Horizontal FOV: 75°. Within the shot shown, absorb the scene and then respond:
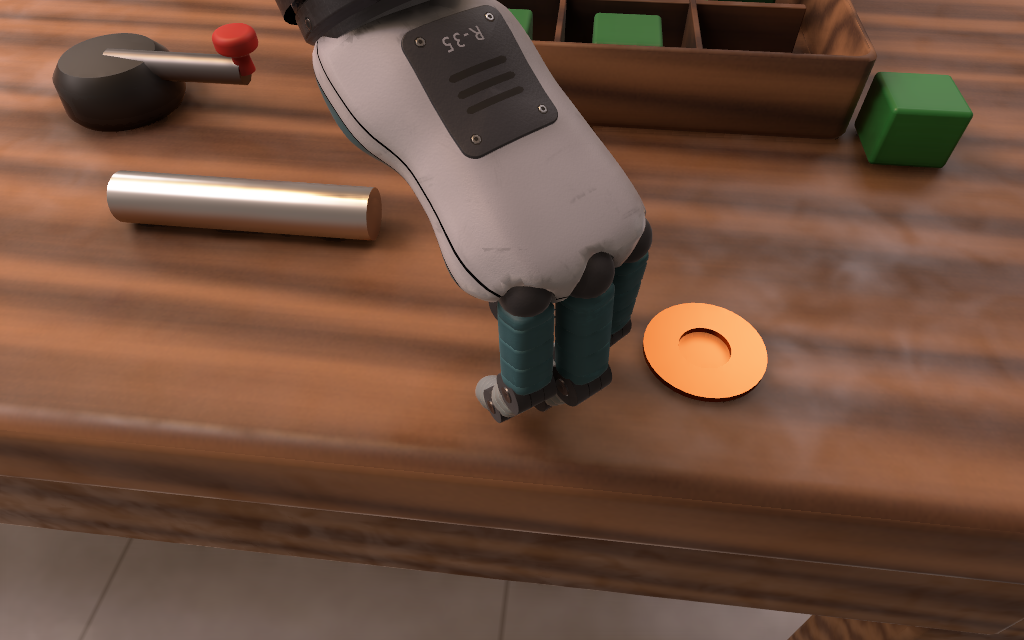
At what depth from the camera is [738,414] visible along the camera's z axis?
0.29 meters

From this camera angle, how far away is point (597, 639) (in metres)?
0.96

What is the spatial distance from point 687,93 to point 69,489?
1.490ft

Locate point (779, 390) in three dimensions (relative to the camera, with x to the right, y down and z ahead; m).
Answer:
(0.118, 0.031, 0.297)

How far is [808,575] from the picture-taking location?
1.289ft

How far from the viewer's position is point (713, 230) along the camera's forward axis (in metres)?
0.37

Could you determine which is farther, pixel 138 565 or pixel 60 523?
pixel 138 565

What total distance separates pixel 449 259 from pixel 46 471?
0.832 ft

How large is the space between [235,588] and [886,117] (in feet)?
3.38

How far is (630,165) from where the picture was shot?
1.330ft

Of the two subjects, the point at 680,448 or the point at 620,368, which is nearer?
the point at 680,448

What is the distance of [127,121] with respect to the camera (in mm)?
427

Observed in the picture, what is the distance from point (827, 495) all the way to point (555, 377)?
0.12 meters

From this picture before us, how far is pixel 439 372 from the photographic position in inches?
12.00

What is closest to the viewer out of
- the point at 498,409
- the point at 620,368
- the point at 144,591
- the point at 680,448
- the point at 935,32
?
the point at 498,409

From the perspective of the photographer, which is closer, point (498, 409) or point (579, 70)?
point (498, 409)

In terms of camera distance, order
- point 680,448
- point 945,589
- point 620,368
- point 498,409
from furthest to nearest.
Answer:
1. point 945,589
2. point 620,368
3. point 680,448
4. point 498,409

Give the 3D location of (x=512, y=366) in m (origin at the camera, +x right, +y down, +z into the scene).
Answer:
(0.000, 0.015, 0.213)

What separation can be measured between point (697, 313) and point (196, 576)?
3.232 feet

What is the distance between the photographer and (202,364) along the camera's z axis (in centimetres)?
30.9

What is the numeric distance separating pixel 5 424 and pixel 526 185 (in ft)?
0.86

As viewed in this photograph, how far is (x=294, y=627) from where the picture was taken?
974 mm

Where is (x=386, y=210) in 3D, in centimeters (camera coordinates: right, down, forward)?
(-7.1, -6.2, 38.0)
